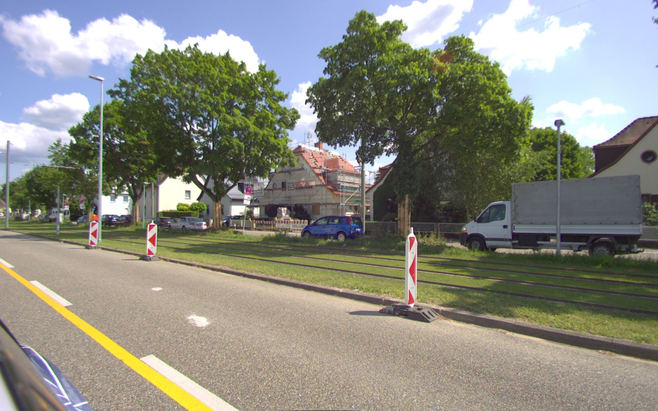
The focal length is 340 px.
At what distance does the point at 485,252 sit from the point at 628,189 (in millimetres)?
4770

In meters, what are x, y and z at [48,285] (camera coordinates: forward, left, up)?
(6.85, 5.51, -1.59)

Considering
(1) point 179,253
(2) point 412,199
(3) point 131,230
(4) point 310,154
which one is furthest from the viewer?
(4) point 310,154

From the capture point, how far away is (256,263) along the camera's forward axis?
35.8 feet

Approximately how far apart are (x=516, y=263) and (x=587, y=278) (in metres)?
2.74

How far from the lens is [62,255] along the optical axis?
1293 centimetres

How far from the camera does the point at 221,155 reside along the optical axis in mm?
24621

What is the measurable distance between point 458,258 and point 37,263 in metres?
13.5

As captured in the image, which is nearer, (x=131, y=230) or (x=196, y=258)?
(x=196, y=258)

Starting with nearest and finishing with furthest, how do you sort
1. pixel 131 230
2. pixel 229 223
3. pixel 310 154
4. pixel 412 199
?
pixel 412 199 < pixel 131 230 < pixel 229 223 < pixel 310 154

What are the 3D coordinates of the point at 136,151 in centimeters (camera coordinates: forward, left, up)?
(3528, 1936, 531)

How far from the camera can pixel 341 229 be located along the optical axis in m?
18.8

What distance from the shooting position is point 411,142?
1605 centimetres

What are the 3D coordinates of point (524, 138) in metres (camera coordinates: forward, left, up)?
(13.70, -8.03, 2.56)

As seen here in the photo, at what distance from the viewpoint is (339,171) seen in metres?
38.3

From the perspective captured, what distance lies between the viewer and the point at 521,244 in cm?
1304

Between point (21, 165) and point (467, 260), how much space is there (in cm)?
5121

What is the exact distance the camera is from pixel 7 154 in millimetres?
40203

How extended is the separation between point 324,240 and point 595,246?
11164 mm

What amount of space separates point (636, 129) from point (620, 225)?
1816 cm

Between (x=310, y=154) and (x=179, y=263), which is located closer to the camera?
(x=179, y=263)

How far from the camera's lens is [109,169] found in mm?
37261

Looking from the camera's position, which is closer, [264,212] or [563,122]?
[563,122]
